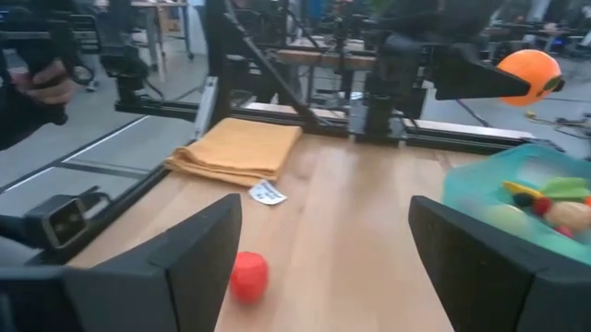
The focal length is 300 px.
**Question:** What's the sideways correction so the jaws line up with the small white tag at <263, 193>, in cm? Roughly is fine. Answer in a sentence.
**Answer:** To be in line with the small white tag at <263, 193>, the fingertips should slide 6 cm to the left.

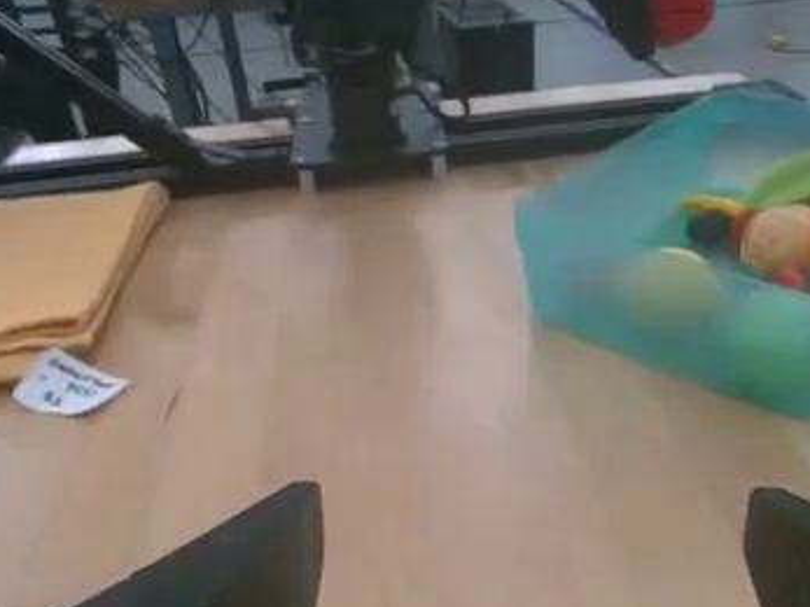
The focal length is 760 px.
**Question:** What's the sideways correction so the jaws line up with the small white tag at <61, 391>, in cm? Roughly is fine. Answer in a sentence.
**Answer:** To be in line with the small white tag at <61, 391>, the fingertips should slide 23 cm to the left.

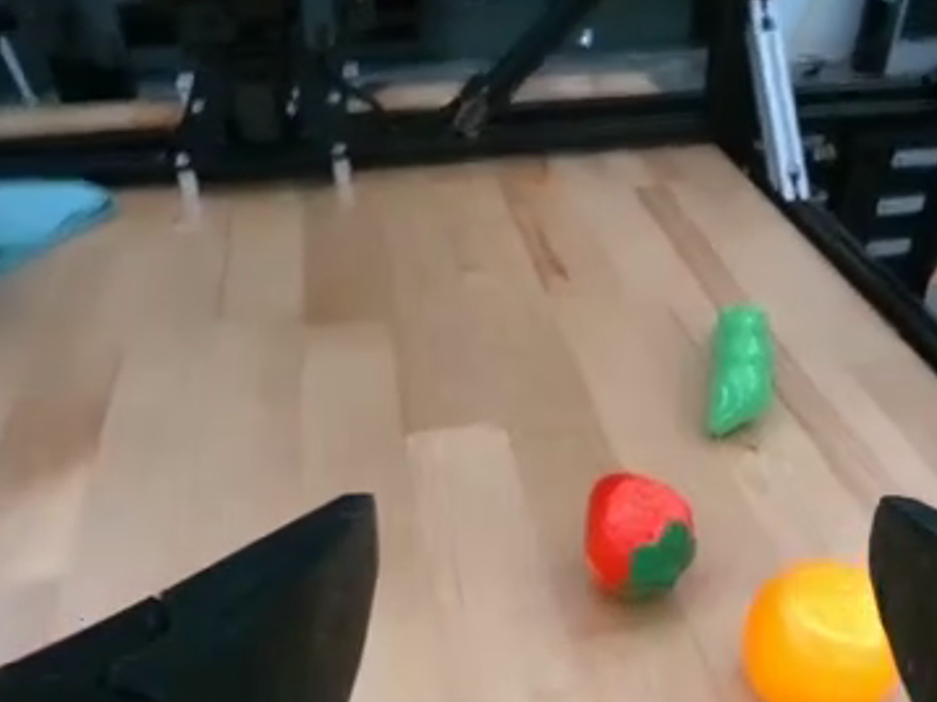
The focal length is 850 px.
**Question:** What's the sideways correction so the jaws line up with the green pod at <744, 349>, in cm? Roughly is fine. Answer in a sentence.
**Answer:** To be in line with the green pod at <744, 349>, the fingertips should slide 8 cm to the right.

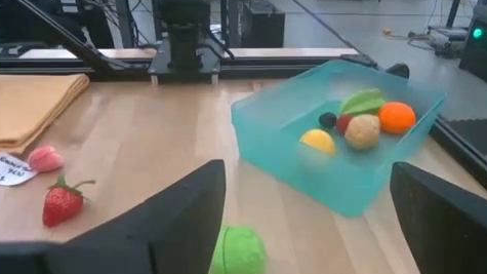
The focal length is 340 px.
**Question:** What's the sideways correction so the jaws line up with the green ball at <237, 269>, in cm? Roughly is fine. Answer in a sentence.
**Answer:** To be in line with the green ball at <237, 269>, the fingertips should slide 4 cm to the left.

